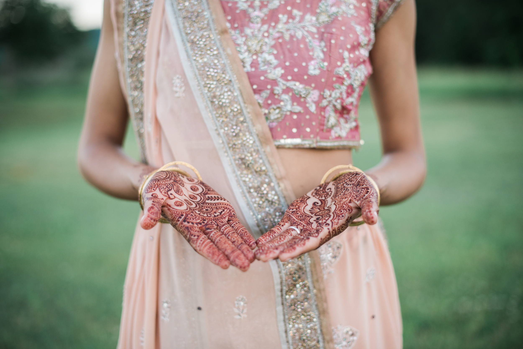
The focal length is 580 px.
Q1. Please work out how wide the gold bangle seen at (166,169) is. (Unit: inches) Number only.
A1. 2.6

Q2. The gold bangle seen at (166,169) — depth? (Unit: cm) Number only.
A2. 62.3

